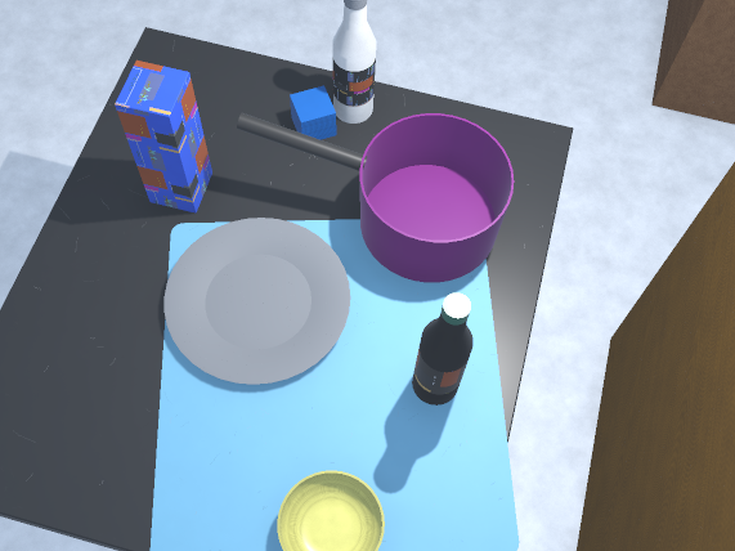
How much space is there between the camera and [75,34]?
2.235m

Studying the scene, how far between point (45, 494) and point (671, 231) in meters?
1.509

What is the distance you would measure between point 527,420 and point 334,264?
2.577 ft

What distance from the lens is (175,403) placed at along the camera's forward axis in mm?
1093

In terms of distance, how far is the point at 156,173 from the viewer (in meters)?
1.155

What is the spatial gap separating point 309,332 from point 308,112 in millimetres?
327

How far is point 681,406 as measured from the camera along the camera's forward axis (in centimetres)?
123.8

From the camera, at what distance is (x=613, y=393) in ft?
5.612

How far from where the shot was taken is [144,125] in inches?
41.82

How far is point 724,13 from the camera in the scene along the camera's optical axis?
1884 mm

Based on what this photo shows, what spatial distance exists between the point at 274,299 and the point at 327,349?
106mm

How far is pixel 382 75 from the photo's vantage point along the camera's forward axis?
7.225 ft

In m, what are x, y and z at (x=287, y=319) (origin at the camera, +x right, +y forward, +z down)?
(-0.105, 1.147, 0.059)

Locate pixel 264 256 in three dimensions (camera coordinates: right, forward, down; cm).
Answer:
(-14.1, 119.0, -2.5)

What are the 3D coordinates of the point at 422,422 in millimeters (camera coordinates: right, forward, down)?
(70, 1090, 186)

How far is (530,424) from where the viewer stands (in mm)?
1786
